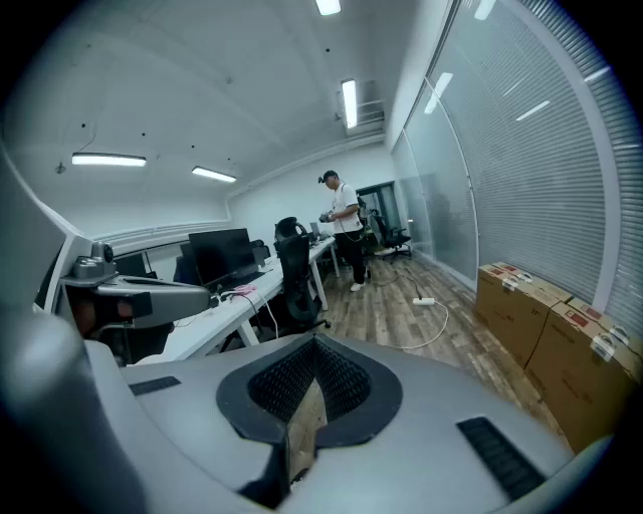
(1) farther from camera: the surface at (220, 142) than the surface at (297, 339)? Answer in JSON.
Solution: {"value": true}
(2) farther from camera: the surface at (279, 180) than the surface at (450, 194)? Answer in JSON.
Solution: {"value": true}
(3) farther from camera: the surface at (188, 307) than the surface at (395, 218)? Answer in JSON.
Solution: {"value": false}
(4) What distance is the surface at (367, 284) from the camera at? (in centimeters) Answer in JSON.
Solution: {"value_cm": 234}
(5) I'd like to know the distance between the surface at (395, 218) and the surface at (188, 307). (in centimeters) Answer in JSON.
Solution: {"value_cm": 445}
